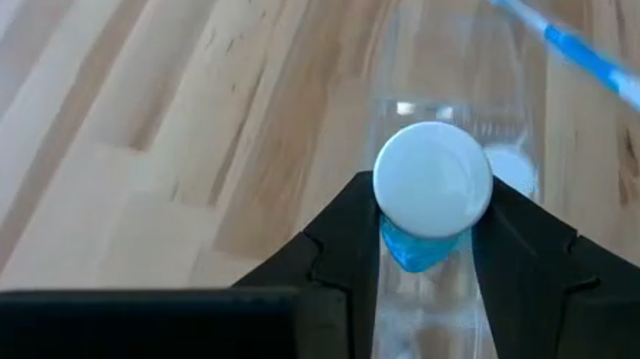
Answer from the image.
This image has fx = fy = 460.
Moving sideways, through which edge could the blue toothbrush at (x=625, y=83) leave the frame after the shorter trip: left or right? Right.
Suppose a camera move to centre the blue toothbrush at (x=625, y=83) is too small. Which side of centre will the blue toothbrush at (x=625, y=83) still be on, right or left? Right.
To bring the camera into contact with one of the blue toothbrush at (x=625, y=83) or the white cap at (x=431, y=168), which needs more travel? The blue toothbrush.
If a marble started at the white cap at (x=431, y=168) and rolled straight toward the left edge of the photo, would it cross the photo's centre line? Yes.
